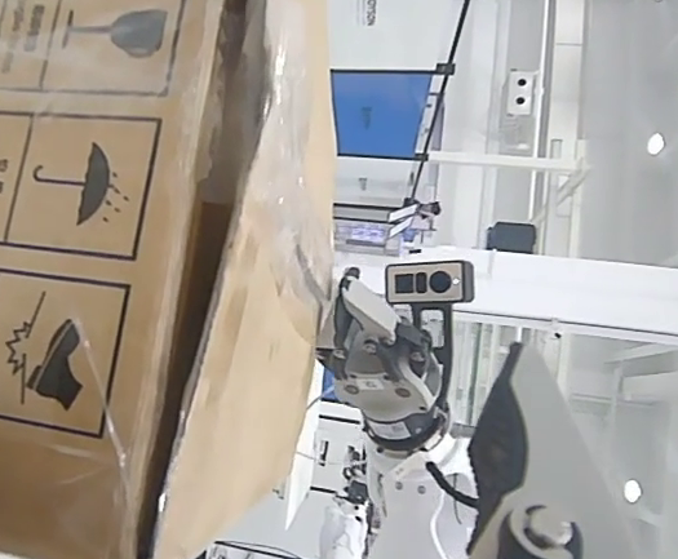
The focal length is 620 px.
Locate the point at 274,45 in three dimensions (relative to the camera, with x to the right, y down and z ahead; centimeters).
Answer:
(-1.5, -5.4, 14.6)

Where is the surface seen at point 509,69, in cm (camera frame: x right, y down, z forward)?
(167.3, -212.0, 683.9)

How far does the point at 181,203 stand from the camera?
0.132 metres

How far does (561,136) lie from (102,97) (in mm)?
7238

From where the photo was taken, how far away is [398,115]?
15.228 ft

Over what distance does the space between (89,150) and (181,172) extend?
2.3 cm

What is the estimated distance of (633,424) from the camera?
275.42 inches

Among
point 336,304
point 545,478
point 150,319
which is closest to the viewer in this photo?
point 545,478

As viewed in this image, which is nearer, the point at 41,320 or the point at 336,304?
the point at 41,320

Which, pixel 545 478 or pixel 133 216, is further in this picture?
pixel 133 216

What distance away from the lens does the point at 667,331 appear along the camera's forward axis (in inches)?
225.04

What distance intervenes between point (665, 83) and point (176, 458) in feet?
24.357

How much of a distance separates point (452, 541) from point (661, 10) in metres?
7.345

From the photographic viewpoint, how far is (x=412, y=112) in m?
4.592

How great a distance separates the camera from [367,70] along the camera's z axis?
4.199m

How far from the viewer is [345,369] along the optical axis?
1.498 feet

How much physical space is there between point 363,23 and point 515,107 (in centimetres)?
351.2

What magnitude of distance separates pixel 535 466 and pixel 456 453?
0.427 m

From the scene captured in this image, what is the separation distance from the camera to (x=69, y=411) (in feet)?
0.393

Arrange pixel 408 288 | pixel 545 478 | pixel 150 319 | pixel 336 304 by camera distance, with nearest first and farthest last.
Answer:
pixel 545 478 → pixel 150 319 → pixel 336 304 → pixel 408 288

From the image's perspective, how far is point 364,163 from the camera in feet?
17.998

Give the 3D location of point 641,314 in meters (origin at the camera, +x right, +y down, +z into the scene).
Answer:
(2.482, 0.304, 5.776)

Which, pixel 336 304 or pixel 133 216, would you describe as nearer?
pixel 133 216
